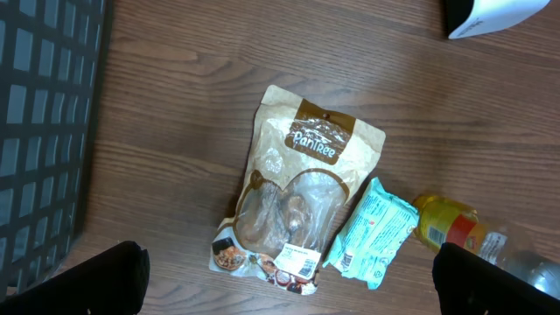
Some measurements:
Input: In the camera view, is neither 'the gripper is left of the white barcode scanner seen at 477,17' nor 'the white barcode scanner seen at 477,17 is right of the gripper' false? Format: JSON
Output: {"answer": "yes"}
Input: If a wiper moved leftward across the whole photo, which would it pass later, the white barcode scanner seen at 477,17 or the teal packet seen at 381,223? Format: JSON
Output: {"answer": "the teal packet"}
Input: Assuming grippers parked at each side edge of the image and the closer one picks things up, will the left gripper pick up the teal packet seen at 381,223? Format: JSON
Output: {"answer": "no"}
